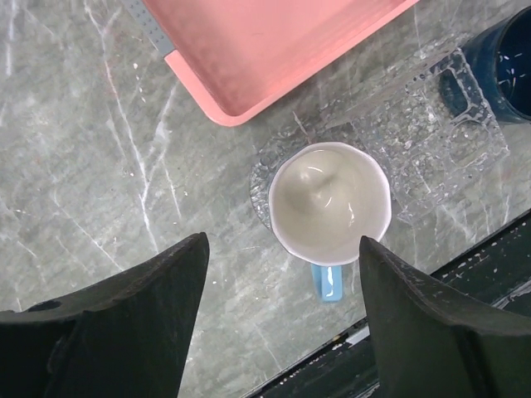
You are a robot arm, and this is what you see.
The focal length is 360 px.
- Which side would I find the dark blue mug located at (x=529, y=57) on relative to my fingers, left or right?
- right
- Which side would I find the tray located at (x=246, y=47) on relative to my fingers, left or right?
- left
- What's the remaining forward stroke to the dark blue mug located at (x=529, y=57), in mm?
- roughly 232 mm
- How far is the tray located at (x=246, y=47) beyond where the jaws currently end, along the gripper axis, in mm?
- roughly 230 mm
